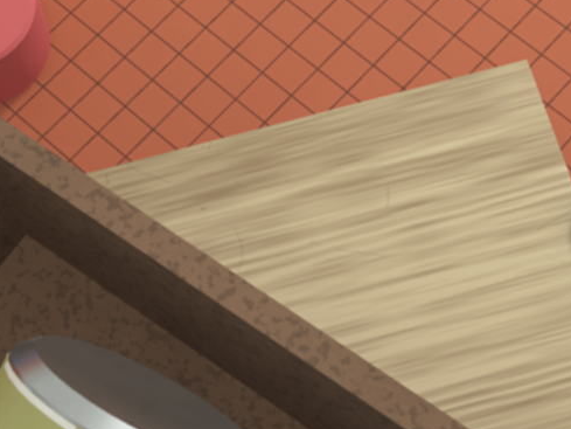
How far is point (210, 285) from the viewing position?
38.3 cm

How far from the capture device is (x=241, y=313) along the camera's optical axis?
1.248 feet

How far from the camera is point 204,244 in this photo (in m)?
0.468

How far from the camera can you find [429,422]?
0.368 metres

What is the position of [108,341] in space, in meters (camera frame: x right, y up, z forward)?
(-0.054, -0.039, 0.454)

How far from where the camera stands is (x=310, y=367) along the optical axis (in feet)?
1.237

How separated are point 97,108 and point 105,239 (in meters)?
0.097

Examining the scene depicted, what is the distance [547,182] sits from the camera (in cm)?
47.2

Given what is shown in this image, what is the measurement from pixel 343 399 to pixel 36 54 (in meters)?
0.172

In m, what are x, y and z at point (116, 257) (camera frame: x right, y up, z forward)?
(-0.047, -0.012, 0.414)

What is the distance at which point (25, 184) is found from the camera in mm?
409

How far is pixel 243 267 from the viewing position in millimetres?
465

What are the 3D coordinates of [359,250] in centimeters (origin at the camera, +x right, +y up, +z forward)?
(2.3, -1.1, 46.6)

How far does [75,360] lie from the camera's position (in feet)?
1.109
